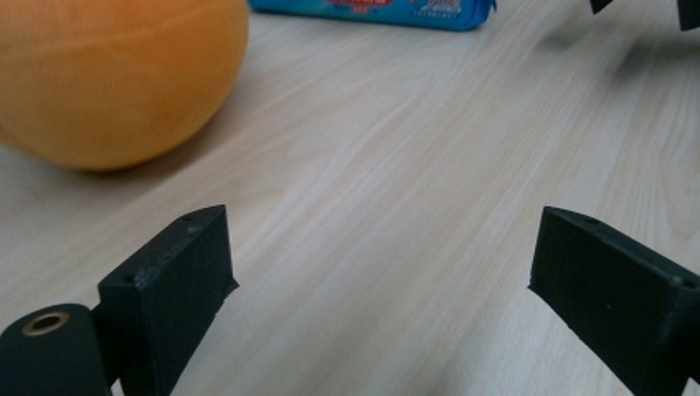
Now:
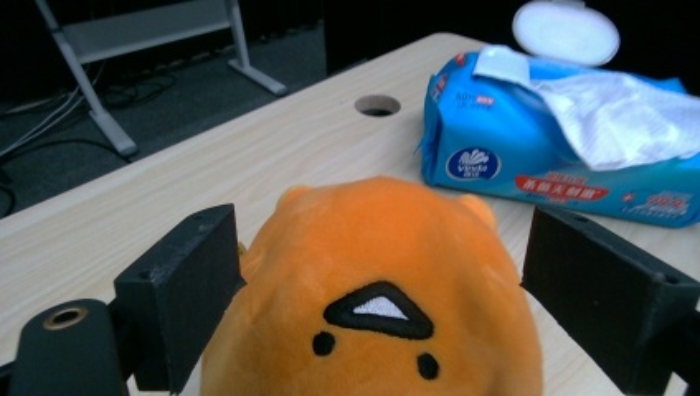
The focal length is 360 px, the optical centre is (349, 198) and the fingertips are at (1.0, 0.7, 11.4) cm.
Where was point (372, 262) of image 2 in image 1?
out of view
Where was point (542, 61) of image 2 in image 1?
out of view
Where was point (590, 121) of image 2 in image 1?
out of view
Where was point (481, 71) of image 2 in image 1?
out of view
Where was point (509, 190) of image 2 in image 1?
[319, 3]
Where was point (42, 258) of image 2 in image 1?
out of view
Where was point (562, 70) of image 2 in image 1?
out of view
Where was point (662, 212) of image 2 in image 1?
[444, 11]
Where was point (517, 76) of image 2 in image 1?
out of view
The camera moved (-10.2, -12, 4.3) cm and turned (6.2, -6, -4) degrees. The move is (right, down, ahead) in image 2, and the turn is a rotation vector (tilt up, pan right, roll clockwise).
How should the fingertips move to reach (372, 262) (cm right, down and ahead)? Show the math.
Same point in image 1: out of view, so can't triangulate
Depth by eye ≈ 9.0 cm
Right of the camera = (x − centre x) × depth / focal length = (372 − 349) × 9.0 / 360 = 0.6 cm
Down from the camera = (y − centre y) × depth / focal length = (262 − 198) × 9.0 / 360 = 1.6 cm
From the fingertips = (right, down, depth) − fingertips = (0.6, 1.6, 9.0) − (1.0, 0.7, 11.4) = (-0.4, 0.9, -2.4) cm
Between the fingers? yes
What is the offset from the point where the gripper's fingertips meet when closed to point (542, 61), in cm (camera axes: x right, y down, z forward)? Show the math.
Same point in image 1: out of view, so can't triangulate
Depth by eye ≈ 28.7 cm
Right of the camera = (x − centre x) × depth / focal length = (542 − 349) × 28.7 / 360 = 15.4 cm
Down from the camera = (y − centre y) × depth / focal length = (61 − 198) × 28.7 / 360 = -10.9 cm
From the fingertips = (right, down, depth) − fingertips = (15.4, -10.9, 28.7) − (1.0, 0.7, 11.4) = (14.4, -11.6, 17.3) cm
Between the fingers? no
